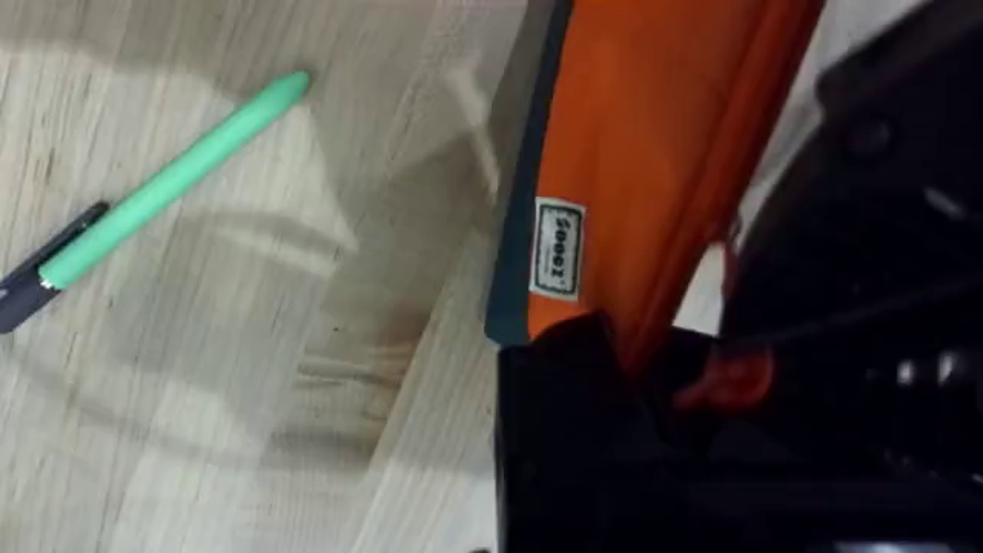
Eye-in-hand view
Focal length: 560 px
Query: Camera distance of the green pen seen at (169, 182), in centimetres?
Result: Roughly 19.6 cm
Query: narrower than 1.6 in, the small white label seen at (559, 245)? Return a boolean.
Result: True
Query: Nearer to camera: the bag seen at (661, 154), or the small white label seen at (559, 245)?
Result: The bag
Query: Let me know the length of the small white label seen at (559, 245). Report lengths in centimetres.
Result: Roughly 3.5 cm
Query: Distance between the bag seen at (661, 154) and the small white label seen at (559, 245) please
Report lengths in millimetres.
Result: Roughly 46 mm
